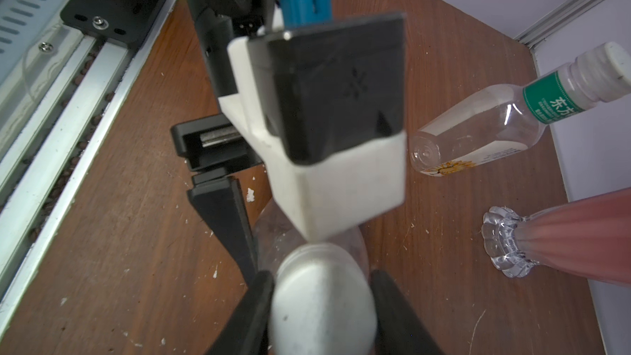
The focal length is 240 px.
From the viewpoint of this photo, the white cap @ (322, 311) is 7.7 centimeters away.
The left/right displacement of the white cap @ (322, 311) relative to the tool tip is 0.3 centimeters to the right.
